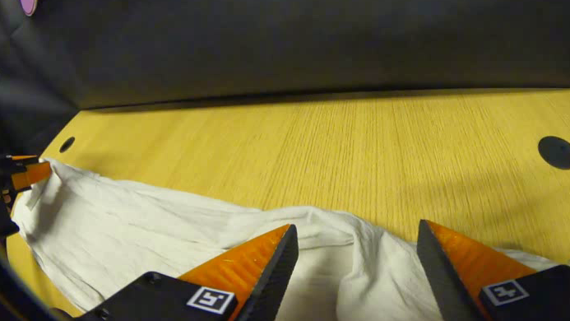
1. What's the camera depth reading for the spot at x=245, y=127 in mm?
353 millimeters.
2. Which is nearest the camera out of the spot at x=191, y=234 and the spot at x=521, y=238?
The spot at x=521, y=238.
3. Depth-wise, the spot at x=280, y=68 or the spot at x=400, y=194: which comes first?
The spot at x=400, y=194.
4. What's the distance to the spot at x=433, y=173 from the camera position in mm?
222 millimeters.
